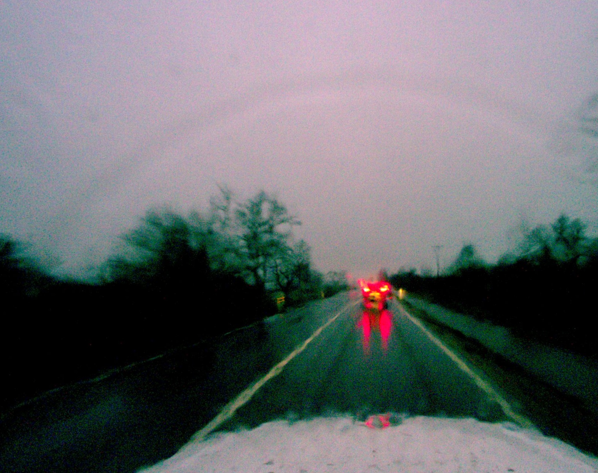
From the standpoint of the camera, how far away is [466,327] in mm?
11630

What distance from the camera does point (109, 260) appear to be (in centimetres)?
1781

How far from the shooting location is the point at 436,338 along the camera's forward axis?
28.2ft

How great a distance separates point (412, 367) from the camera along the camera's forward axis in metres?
5.85

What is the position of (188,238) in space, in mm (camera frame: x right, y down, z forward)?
(-5170, 176, 18719)

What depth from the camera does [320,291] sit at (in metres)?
42.3

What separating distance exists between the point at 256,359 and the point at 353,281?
48.2 feet

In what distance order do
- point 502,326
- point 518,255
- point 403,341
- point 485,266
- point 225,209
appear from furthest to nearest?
point 225,209 > point 485,266 > point 518,255 > point 502,326 > point 403,341

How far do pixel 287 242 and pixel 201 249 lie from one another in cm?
1283

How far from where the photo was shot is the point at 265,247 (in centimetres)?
2786

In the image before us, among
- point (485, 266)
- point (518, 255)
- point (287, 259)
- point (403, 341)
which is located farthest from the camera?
point (287, 259)

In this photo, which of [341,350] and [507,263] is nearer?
[341,350]

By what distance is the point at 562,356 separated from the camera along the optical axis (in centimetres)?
661

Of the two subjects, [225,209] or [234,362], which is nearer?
[234,362]

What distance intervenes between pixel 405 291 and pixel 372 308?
37.3 feet

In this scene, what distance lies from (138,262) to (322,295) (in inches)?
1034

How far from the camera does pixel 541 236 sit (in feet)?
44.8

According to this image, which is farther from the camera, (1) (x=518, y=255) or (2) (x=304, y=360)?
(1) (x=518, y=255)

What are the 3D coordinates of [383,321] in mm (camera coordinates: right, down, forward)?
(5004, 4921, 20271)

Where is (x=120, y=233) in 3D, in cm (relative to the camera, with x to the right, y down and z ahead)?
(-784, -1, 1819)

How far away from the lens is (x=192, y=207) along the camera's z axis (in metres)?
17.9

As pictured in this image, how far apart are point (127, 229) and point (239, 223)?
1221 centimetres

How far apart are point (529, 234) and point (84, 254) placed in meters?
17.2
